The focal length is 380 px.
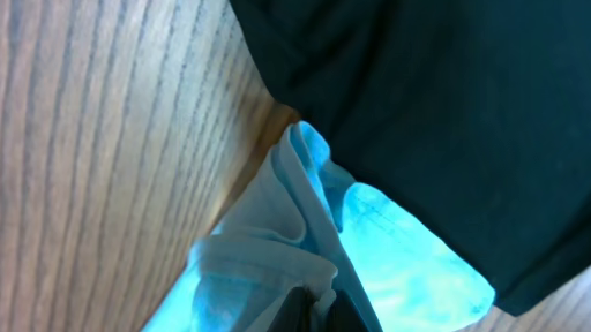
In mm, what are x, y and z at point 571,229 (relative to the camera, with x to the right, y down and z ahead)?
(153, 35, 196)

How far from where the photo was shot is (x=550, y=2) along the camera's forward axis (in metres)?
0.159

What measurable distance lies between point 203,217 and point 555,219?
0.628 feet

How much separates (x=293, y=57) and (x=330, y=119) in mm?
33

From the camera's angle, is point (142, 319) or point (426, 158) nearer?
point (426, 158)

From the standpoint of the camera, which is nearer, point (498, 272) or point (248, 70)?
point (248, 70)

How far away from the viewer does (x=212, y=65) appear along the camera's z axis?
0.571 ft

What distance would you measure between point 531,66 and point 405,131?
65 millimetres

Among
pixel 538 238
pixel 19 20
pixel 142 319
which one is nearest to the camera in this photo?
pixel 19 20

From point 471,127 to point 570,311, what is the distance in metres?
0.145

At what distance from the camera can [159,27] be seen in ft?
0.554

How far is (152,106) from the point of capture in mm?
181

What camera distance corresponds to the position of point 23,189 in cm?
19.7

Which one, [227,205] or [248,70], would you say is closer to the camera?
[248,70]

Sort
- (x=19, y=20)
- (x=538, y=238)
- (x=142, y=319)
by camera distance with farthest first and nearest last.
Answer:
(x=142, y=319) → (x=538, y=238) → (x=19, y=20)

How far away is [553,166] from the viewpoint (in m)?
0.186

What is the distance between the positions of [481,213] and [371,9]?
121 millimetres

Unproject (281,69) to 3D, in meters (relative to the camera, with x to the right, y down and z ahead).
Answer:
(-0.006, -0.042, 0.164)

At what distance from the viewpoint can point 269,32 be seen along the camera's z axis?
160mm

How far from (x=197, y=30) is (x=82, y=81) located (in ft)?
0.195

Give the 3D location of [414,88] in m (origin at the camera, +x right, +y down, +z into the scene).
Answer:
(0.056, -0.036, 0.173)

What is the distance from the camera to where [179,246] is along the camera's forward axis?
0.679ft

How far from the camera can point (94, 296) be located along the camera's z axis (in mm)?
220
